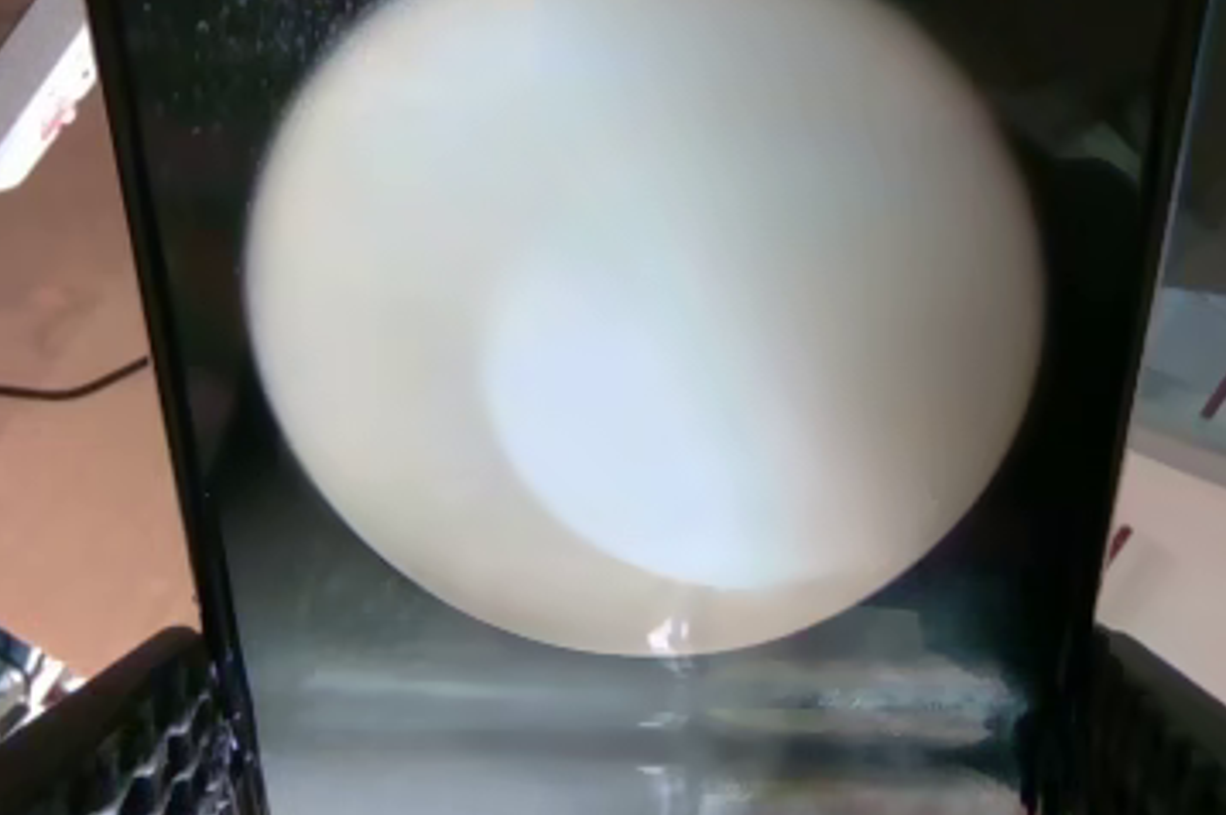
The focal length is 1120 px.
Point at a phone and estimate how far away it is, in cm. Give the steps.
Position in the image: (645, 196)
Edges: (145, 296), (1148, 296)
Apparent span = 1148 - 145 = 1003 px
Physical span ≈ 7.1 cm
Distance = focal length * physical span / apparent span = 1120 * 7.1 / 1003 = 7.9 cm
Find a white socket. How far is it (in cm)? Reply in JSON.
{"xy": [11, 87], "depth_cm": 49.8}
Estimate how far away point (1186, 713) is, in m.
0.077
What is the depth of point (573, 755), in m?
0.092
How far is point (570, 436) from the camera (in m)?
0.082
